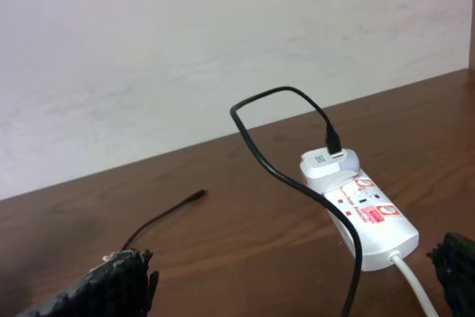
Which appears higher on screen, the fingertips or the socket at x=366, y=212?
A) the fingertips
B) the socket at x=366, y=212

B

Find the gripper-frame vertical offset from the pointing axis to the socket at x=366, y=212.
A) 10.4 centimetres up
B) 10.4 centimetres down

B

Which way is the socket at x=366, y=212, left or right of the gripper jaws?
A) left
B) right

B

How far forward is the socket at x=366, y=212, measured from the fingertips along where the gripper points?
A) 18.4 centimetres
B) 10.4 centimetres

A

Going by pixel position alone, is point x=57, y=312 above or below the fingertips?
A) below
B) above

A

